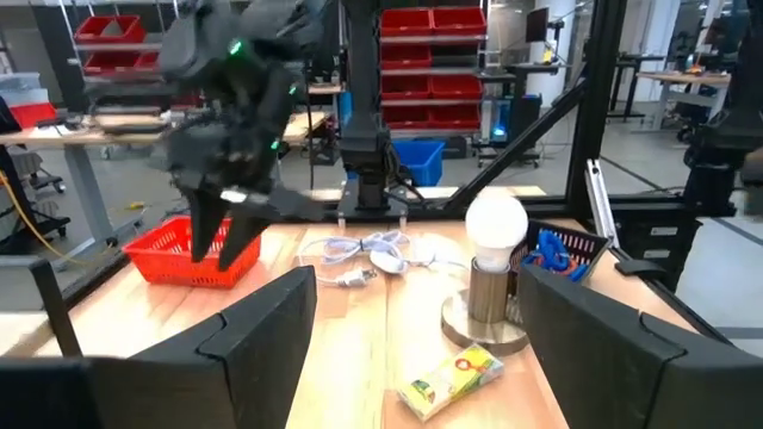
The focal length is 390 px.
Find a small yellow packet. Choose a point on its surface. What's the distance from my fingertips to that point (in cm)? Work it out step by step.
Where the fingertips would meet: pixel (420, 285), depth ≈ 11.0 cm
Small yellow packet: pixel (472, 368), depth ≈ 34.5 cm
Forward = object depth - fingertip depth = 34.5 - 11.0 = 23.5 cm
Right of the fingertips ≈ 6.9 cm
Down from the fingertips ≈ 11.6 cm
Straight-line distance = sqrt(forward^2 + right^2 + down^2) = sqrt(23.5^2 + 6.9^2 + 11.6^2) = 27.1 cm
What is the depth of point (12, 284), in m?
0.21
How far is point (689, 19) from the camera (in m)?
4.46
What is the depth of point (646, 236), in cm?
68.4
